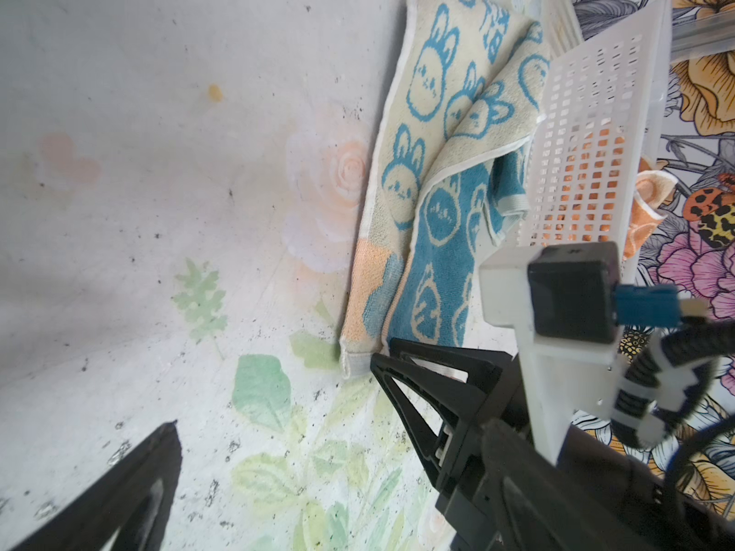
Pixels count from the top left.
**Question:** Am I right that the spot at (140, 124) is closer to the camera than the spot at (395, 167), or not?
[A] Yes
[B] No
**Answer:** A

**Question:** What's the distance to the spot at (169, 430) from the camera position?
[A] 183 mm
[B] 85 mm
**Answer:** B

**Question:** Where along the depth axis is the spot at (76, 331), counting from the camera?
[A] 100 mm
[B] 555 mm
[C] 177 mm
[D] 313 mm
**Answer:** A

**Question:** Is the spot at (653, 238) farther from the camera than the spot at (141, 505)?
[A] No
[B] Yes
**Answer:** B

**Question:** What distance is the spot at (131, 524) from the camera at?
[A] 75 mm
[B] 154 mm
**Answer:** A

